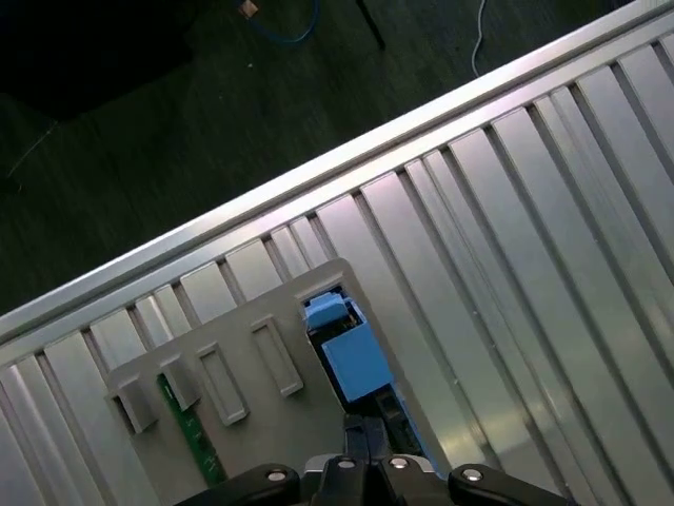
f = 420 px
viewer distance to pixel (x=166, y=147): 115.1 cm.
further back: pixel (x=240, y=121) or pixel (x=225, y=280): Pixel (x=240, y=121).
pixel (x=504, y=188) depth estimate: 33.3 cm.
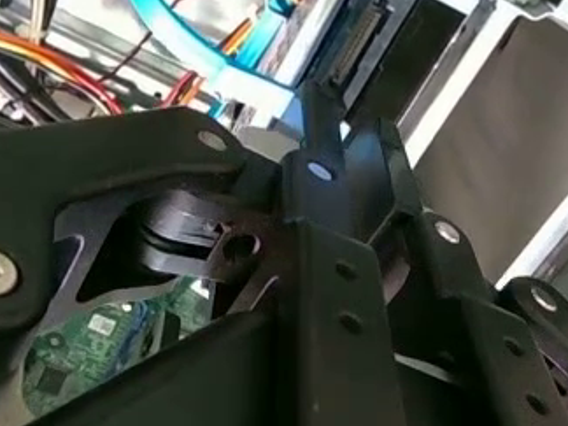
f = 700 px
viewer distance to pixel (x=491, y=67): 31.0 cm.
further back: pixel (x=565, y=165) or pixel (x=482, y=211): Pixel (x=482, y=211).
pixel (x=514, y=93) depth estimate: 27.5 cm.
